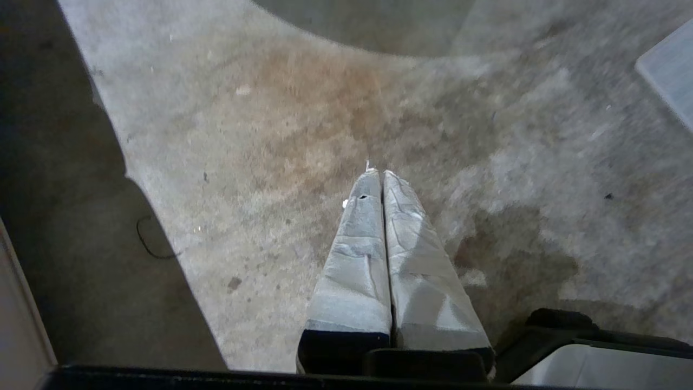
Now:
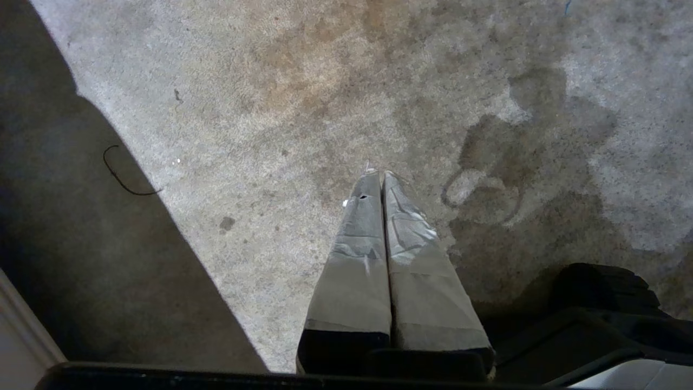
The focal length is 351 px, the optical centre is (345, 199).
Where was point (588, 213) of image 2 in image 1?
[538, 269]
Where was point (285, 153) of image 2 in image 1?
[288, 221]
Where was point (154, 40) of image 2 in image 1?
[194, 138]
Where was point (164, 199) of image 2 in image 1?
[181, 262]
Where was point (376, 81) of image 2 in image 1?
[361, 167]
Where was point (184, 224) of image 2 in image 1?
[196, 284]
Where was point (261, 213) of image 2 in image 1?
[265, 273]
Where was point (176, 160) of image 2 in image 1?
[197, 228]
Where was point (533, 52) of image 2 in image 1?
[474, 147]
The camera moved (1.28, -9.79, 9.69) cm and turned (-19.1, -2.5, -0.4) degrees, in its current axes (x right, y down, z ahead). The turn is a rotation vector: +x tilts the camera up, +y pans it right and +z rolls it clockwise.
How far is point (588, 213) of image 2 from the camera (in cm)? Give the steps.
Match in image 1: (538, 269)
Lens distortion: small
Without the rotation = (538, 269) rotated by (19.1, 2.5, 0.4) degrees = (556, 152)
Disparity in y = 152 - 213 = -61 px
Pixels from centre = 152 - 199 = -47 px
Depth = (focal length × move down - pixels from centre × move ahead) / disparity = (351 × (-9.79) - (-47) × 9.69) / (-61) = (-3436.29 - (-455.43)) / (-61) = -2980.86 / (-61) = 48.9 cm
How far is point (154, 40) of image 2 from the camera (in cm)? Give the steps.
Match in image 1: (194, 138)
Lens distortion: small
Without the rotation = (194, 138) rotated by (19.1, 2.5, 0.4) degrees = (195, 6)
Disparity in x = 195 - 154 = 41 px
Pixels from centre = 195 - 345 = -150 px
Depth = (focal length × move right - pixels from centre × move ahead) / disparity = (351 × 1.28 - (-150) × 9.69) / 41 = (449.28 - (-1453.5)) / 41 = 1902.78 / 41 = 46.4 cm
